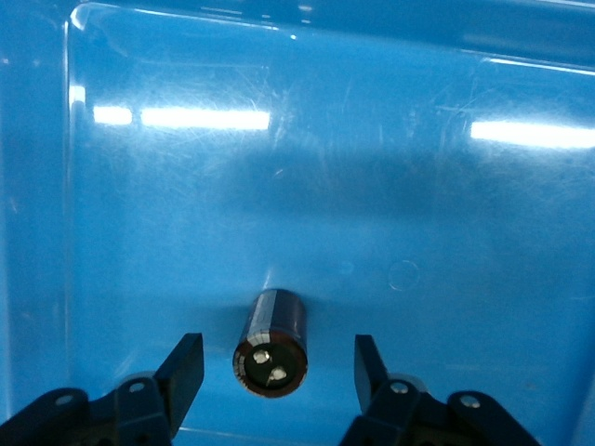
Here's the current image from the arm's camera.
To grasp the capacitor near column 272, row 342, what opening width is needed in mm? Tell me briefly.
Close to 27 mm.
If I'm looking through this camera, how far away is the capacitor near column 272, row 342 in mm? Tell me briefly.
Roughly 139 mm from the viewpoint.
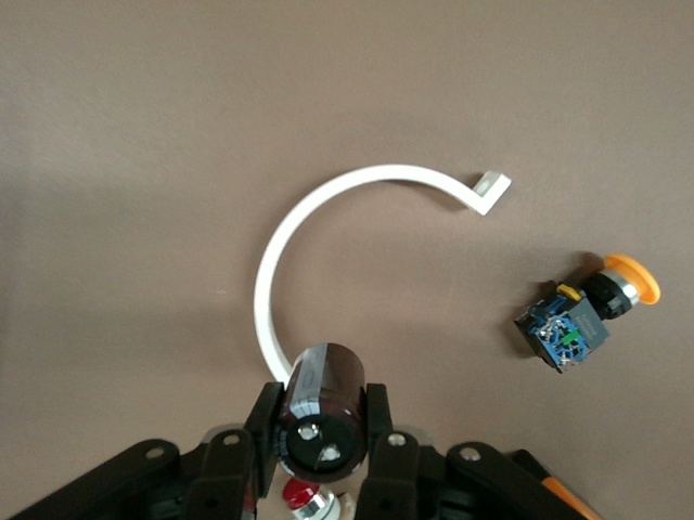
If I'm looking through this camera, how far away is the capacitor near column 323, row 403 in mm? Tell me briefly.
Roughly 130 mm from the viewpoint.
